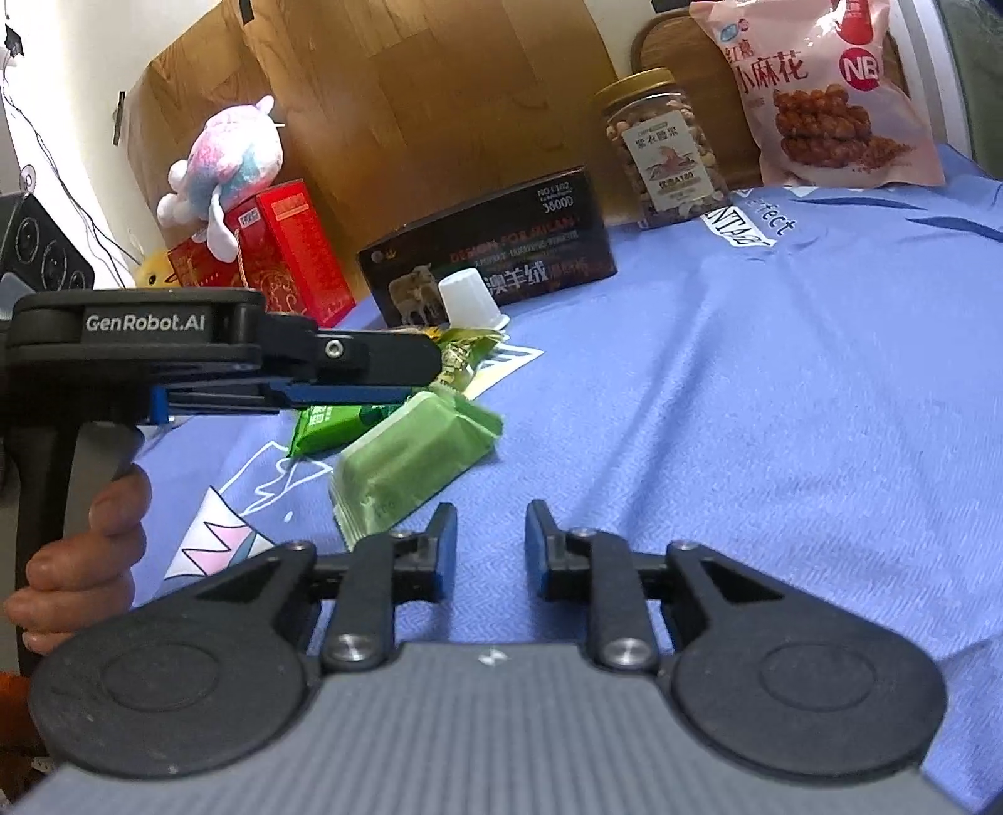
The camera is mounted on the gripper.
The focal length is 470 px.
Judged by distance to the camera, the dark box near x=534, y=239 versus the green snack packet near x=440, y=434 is farther.
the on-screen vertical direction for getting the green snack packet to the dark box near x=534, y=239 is up
